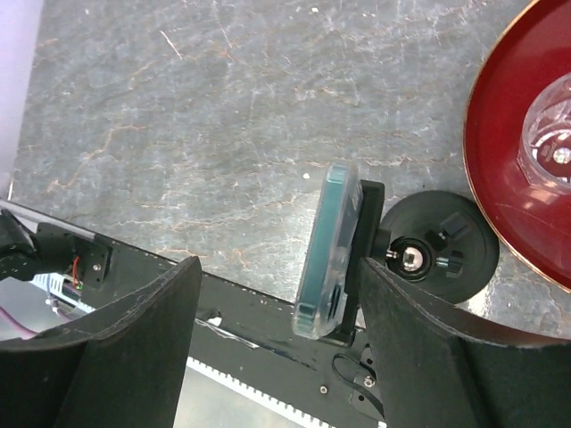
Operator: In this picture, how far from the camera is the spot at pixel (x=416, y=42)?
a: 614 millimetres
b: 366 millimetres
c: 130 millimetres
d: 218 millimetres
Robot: b
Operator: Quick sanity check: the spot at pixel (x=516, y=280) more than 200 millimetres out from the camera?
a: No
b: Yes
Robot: b
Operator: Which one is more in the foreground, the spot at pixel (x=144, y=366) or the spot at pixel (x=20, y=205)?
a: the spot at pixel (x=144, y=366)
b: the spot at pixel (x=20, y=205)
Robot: a
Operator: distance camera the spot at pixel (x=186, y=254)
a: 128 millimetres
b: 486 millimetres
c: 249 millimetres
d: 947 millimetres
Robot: b
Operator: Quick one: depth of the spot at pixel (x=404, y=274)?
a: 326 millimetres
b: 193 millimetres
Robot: b
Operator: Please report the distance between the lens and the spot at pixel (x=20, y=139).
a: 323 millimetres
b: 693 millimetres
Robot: b
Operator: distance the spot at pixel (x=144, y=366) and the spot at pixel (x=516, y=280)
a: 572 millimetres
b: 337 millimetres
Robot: b
